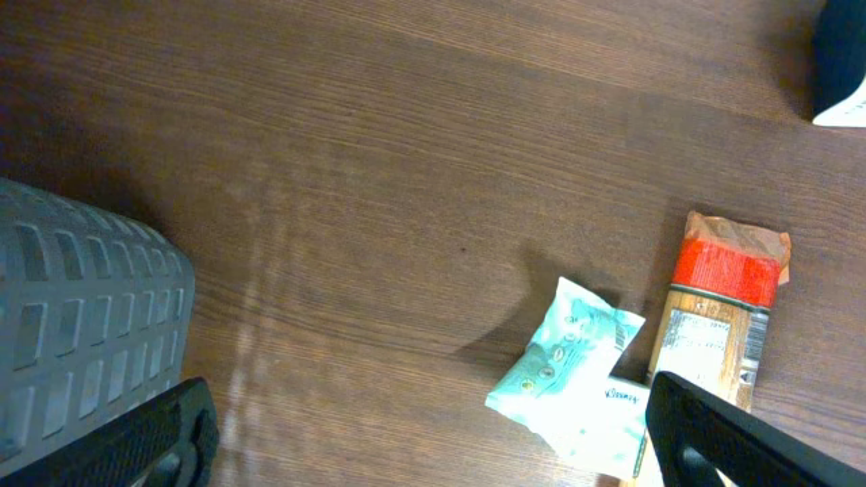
| L/R offset from the fingertips to the teal packet at 548,391 | 3 in right |
| sideways move to the grey slotted basket at 98,282 | 7 in left |
| TCP approach offset of the teal packet at 548,391 | 7 in |
| the grey slotted basket at 98,282 forward offset from the gripper tips along the gripper's pointing direction | 5 in |
